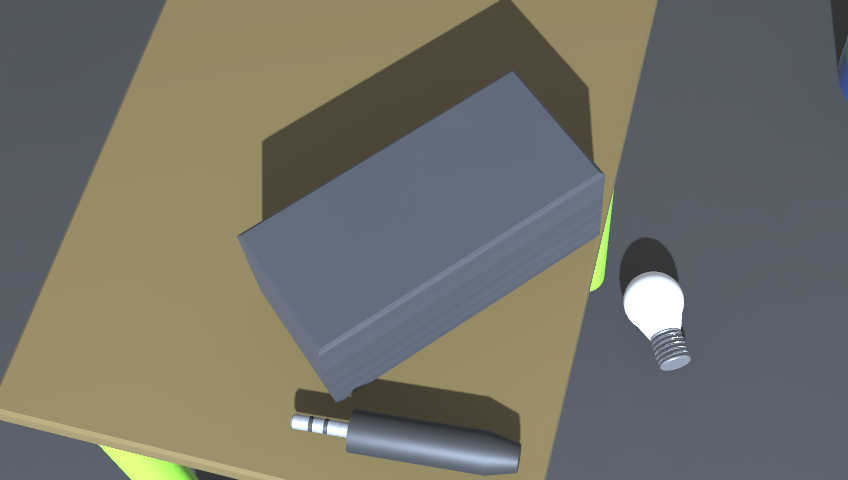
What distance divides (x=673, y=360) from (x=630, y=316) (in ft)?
0.08

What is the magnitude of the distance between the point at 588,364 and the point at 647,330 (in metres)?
0.03

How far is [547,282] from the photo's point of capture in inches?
12.52

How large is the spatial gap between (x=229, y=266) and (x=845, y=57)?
12.06 inches

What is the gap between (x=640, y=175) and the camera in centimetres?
52.7

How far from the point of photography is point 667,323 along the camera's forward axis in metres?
0.48

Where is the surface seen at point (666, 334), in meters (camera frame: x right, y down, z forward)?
(0.088, 0.034, 0.478)

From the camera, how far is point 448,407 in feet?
1.00

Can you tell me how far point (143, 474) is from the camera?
1.240ft

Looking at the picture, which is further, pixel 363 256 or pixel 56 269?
pixel 56 269

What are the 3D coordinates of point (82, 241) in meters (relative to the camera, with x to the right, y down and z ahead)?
(-0.086, 0.000, 0.333)

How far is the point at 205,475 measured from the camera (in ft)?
1.59

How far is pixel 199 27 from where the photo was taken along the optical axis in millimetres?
360

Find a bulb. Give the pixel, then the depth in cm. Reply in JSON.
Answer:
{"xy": [658, 316], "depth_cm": 47.9}

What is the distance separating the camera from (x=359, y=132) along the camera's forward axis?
34.1 cm

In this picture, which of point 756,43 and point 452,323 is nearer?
point 452,323

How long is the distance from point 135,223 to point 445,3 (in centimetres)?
10.2

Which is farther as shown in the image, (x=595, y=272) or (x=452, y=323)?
(x=595, y=272)
